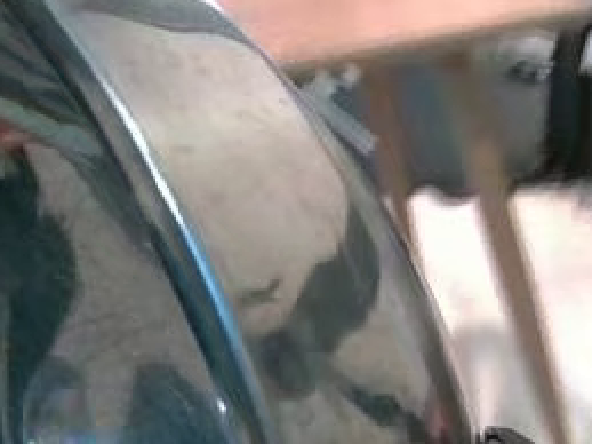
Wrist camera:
Input: Work out how far the surface at column 204, row 316 is from the camera's viewpoint.
a) 3.9 cm
b) 2.5 cm
c) 1.6 cm
d) 6.0 cm
Output: d) 6.0 cm
Input: How much farther than the surface at column 30, row 33 is the surface at column 129, row 339 from the camera?
a) 6.3 cm
b) 9.4 cm
Output: a) 6.3 cm
Input: Let me check the distance from the surface at column 204, row 316 to the surface at column 129, row 339.
a) 7.0 cm
b) 37.7 cm
c) 12.3 cm
d) 21.6 cm
Output: a) 7.0 cm
Input: What distance separates the surface at column 529, row 280 from the camera?
a) 74.7 cm
b) 112.0 cm
Output: b) 112.0 cm
